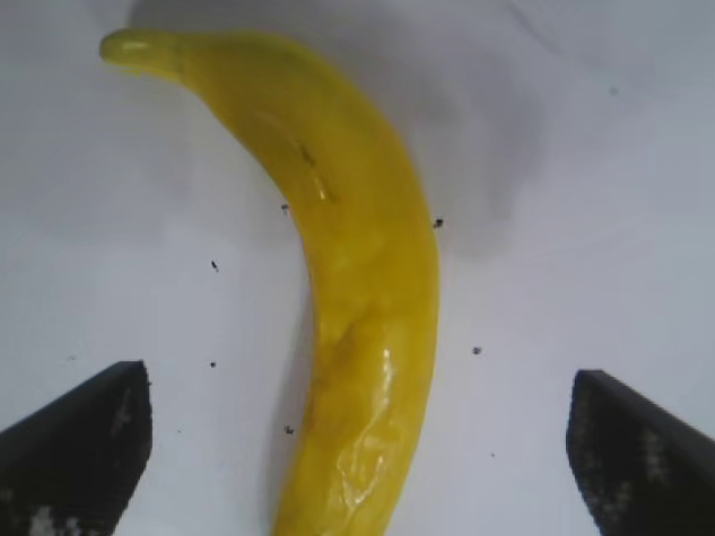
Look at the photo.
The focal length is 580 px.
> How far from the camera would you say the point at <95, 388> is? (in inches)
The point at <95, 388> sits about 4.0 inches away.
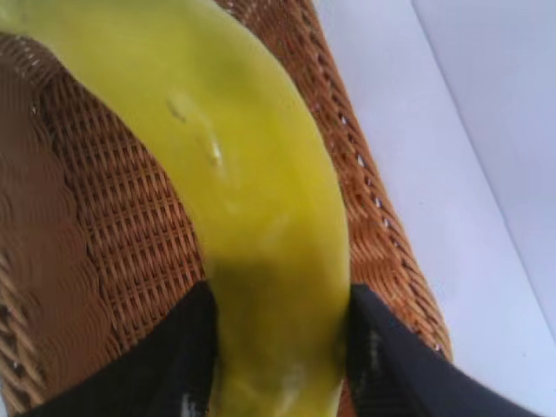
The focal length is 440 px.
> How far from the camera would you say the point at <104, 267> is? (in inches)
The point at <104, 267> sits about 9.5 inches away.
